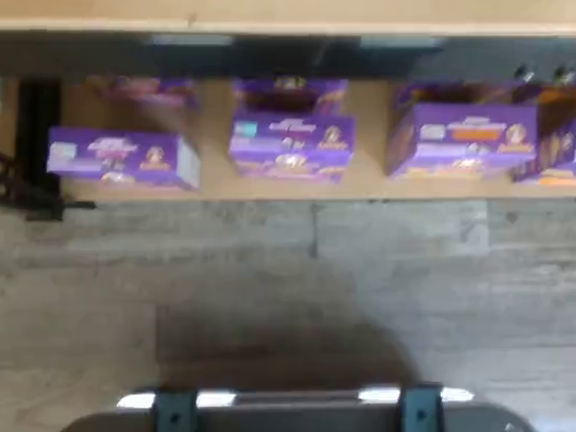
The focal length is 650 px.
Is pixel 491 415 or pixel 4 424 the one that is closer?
pixel 491 415

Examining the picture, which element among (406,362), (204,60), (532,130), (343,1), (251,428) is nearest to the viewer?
(343,1)

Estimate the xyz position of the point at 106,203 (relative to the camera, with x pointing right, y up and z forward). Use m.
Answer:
(-0.276, 0.019, 1.018)

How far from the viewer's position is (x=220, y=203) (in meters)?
1.017

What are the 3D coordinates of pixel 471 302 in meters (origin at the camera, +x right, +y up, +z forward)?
(0.283, -0.133, 1.001)

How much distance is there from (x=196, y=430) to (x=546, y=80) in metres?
0.459

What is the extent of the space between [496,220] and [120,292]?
587 millimetres

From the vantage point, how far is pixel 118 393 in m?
0.992

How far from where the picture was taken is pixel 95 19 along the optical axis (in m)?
0.282

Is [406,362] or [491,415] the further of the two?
[406,362]

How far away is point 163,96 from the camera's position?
87.8cm

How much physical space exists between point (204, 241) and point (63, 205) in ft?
0.685

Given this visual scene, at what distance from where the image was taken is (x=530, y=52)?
0.311 meters

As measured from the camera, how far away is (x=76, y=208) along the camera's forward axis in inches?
40.00

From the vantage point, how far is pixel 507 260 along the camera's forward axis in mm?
1005

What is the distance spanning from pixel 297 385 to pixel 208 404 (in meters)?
0.343

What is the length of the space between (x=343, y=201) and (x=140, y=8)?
2.458 ft

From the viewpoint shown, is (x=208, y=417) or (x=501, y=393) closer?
(x=208, y=417)

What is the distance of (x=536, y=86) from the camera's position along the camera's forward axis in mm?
906

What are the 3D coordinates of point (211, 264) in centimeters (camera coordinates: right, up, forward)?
(-11.7, -7.4, 100.8)

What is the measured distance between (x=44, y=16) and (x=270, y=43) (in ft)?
0.312

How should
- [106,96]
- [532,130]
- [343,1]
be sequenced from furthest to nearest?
1. [106,96]
2. [532,130]
3. [343,1]

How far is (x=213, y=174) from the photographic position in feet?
3.110
